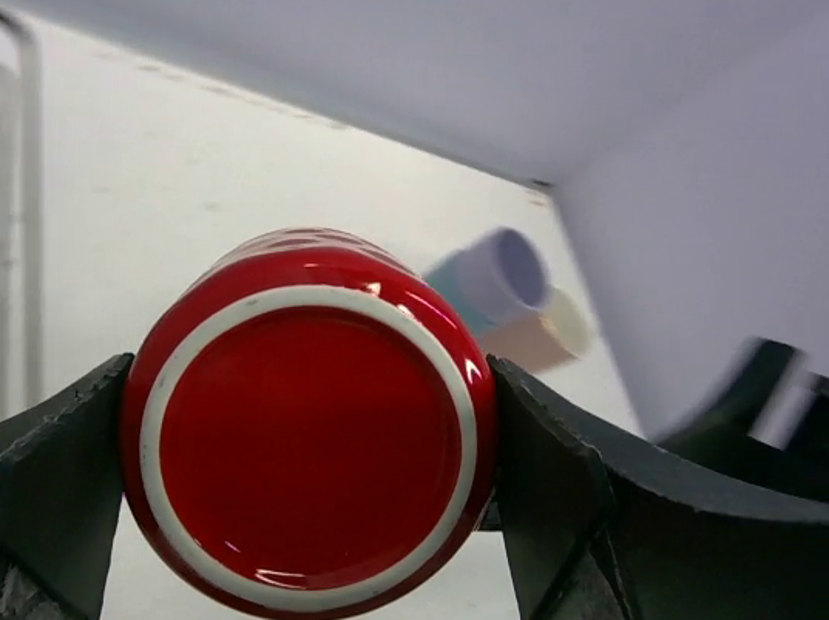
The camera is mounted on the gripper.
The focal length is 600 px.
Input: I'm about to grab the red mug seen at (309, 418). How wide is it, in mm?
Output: About 75 mm
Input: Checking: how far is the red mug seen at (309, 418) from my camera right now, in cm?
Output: About 11.8 cm
